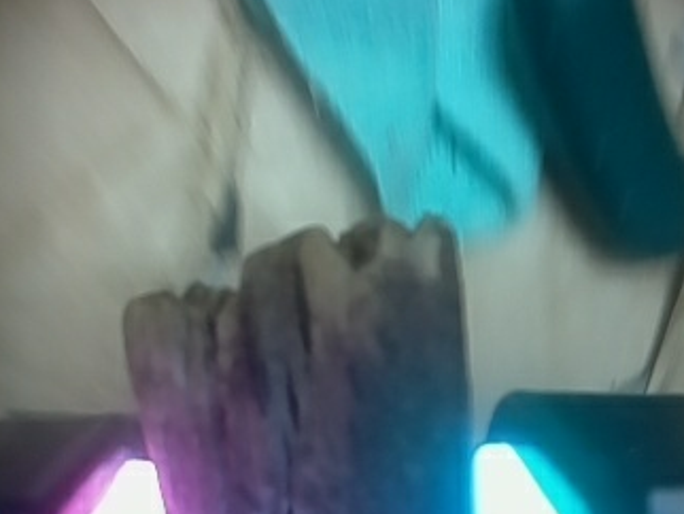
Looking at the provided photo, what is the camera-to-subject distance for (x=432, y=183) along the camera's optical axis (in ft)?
0.466

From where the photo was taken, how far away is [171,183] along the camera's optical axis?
0.139m

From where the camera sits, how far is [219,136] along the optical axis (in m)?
0.139

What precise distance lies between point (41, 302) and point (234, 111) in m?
0.055

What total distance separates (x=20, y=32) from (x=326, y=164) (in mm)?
68

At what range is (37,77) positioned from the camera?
13.6 cm

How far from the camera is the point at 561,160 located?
145mm

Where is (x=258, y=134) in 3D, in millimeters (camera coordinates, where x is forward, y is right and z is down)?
(140, -17, -25)

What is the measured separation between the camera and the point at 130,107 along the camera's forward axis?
0.137 metres

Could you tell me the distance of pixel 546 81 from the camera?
13.8 cm

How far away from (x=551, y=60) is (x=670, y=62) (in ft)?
0.105

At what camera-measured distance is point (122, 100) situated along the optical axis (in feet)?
0.451

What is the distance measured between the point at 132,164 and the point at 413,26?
6.1cm

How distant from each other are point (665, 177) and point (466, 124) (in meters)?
0.044

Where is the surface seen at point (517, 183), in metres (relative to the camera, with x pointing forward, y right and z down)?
(0.142, 0.035, -0.015)

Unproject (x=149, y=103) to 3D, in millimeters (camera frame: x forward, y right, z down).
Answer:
(138, -39, -31)

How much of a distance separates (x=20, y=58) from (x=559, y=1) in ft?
0.352

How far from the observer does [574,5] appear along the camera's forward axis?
13.2cm
